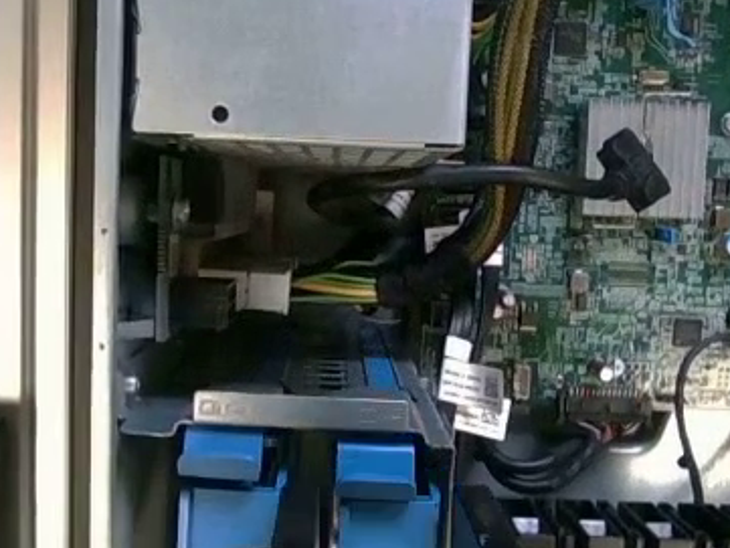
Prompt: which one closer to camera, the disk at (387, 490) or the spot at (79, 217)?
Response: disk at (387, 490)

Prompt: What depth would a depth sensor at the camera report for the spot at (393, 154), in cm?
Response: 16.8

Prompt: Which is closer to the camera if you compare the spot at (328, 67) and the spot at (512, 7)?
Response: spot at (328, 67)

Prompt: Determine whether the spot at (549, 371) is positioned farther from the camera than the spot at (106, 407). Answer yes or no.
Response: Yes.

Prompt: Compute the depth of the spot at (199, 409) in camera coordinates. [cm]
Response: 16.2

